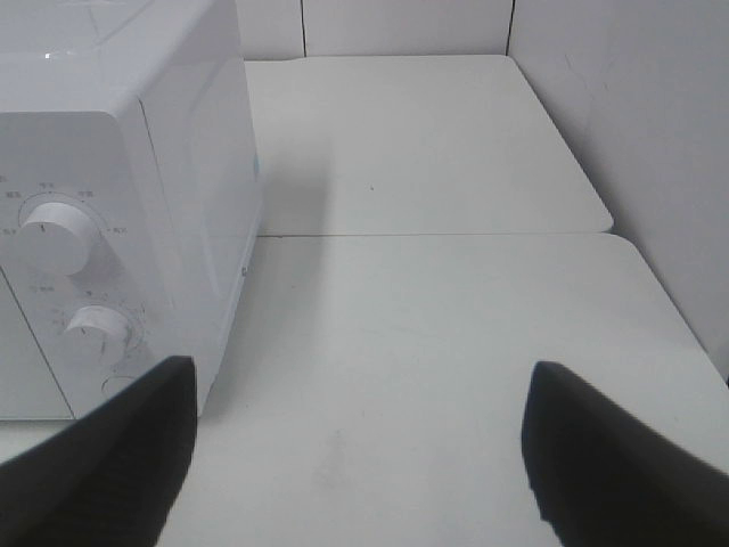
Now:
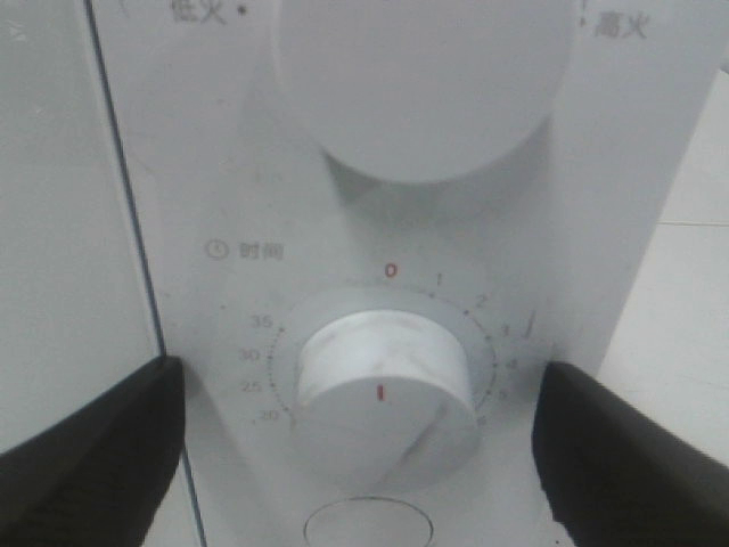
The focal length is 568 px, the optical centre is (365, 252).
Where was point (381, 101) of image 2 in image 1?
[42, 259]
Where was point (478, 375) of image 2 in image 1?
[133, 325]
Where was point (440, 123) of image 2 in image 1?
[59, 263]
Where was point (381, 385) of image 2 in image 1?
[82, 329]
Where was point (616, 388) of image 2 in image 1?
[324, 331]
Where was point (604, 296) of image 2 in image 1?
[159, 297]
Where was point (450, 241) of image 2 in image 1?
[99, 284]
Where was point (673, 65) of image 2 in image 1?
[136, 237]
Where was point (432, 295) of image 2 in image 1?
[102, 300]
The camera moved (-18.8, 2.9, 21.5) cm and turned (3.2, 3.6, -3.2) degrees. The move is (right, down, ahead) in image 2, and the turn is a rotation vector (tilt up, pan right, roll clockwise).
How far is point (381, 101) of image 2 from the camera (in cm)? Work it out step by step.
Match in image 1: (42, 259)
Lens distortion: small
Without the rotation = (42, 259) rotated by (-3.2, -3.6, 3.2) degrees = (-8, 272)
Disparity in x = -8 - 381 = -389 px
Pixels from centre = -8 - 365 = -373 px
Depth = (focal length * move right - pixels from centre * move ahead) / disparity = (568 * (-18.8) - (-373) * 21.5) / (-389) = (-10678.4 - (-8019.5)) / (-389) = -2658.9 / (-389) = 6.8 cm
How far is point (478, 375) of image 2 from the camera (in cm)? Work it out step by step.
Match in image 1: (133, 325)
Lens distortion: small
Without the rotation = (133, 325) rotated by (-3.2, -3.6, 3.2) degrees = (83, 345)
Disparity in x = 83 - 478 = -395 px
Pixels from centre = 83 - 365 = -282 px
Depth = (focal length * move right - pixels from centre * move ahead) / disparity = (568 * (-18.8) - (-282) * 21.5) / (-395) = (-10678.4 - (-6063)) / (-395) = -4615.4 / (-395) = 11.7 cm
